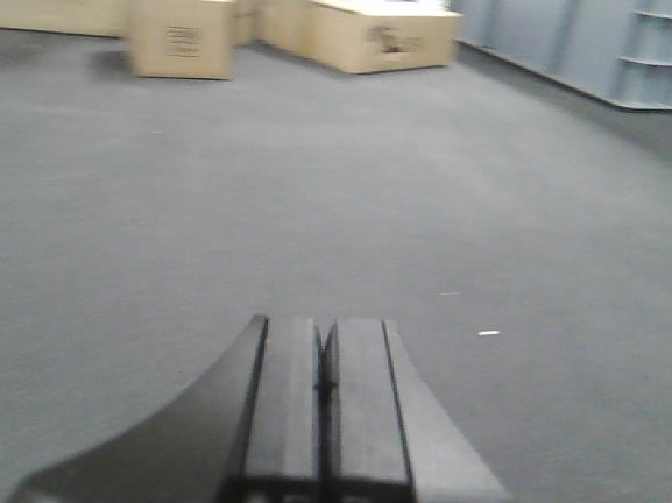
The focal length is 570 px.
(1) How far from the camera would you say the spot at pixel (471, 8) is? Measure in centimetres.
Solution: 122.9
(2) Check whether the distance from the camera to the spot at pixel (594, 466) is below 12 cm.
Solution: No.
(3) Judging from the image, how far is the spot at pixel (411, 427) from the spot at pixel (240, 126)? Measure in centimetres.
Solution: 55.9
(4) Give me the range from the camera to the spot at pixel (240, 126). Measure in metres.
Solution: 0.613
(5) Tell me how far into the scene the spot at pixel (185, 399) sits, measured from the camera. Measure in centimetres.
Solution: 9.3
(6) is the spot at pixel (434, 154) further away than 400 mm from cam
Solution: Yes.
